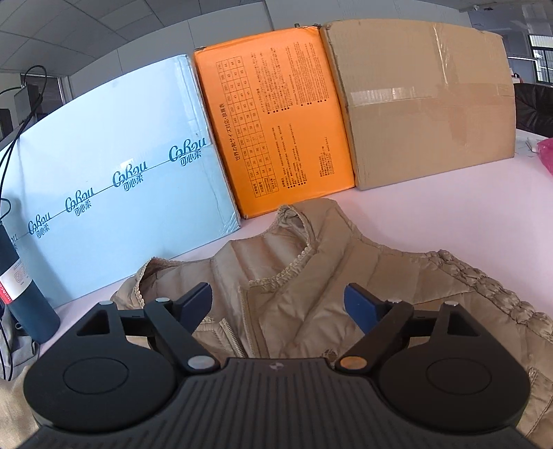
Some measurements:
[request] Figure out whether the point at 423,169 or the pale pink table at 450,214 is nearer the camera.
[reply] The pale pink table at 450,214.
[request] Please tell me the depth of the beige quilted vest at 297,294 as seen from the camera. Give it in meters.
[reply] 0.208 m.
[request] How far off is the point at 332,78 from whoever took this picture? Give it in meters.
[reply] 0.357 m.
[request] Does the orange box at 276,128 appear deeper in the image than the light blue box at 113,179? Write 1 for yes and 0 for no.
[reply] 1
[request] Give me the range from the camera to the brown cardboard box at 425,114. Give it in meters.
[reply] 0.350 m.
[request] Estimate the distance between the camera and the point at 260,34. Give it in meters.
[reply] 0.320 m.
[request] Guess how far the point at 370,86 is from the lens. Give it in meters.
[reply] 0.333 m.
[request] Find the distance between the point at 418,187 and the camera. Give it in meters.
[reply] 0.376 m.
